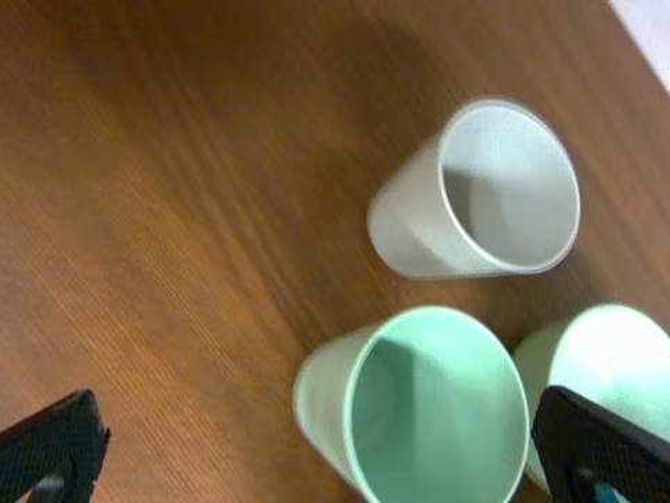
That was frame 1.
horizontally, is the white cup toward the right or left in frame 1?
right
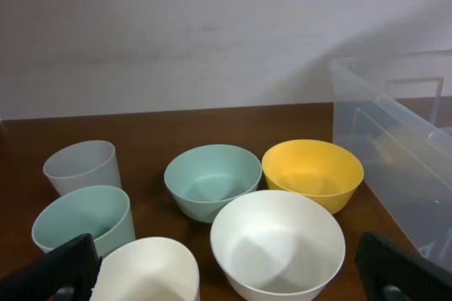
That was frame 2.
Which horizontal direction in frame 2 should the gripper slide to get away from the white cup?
right
